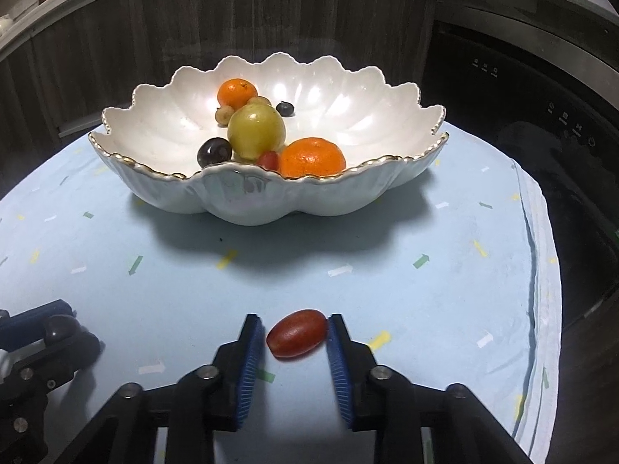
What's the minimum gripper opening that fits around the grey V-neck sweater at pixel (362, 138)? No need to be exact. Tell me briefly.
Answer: I can't spot any grey V-neck sweater.
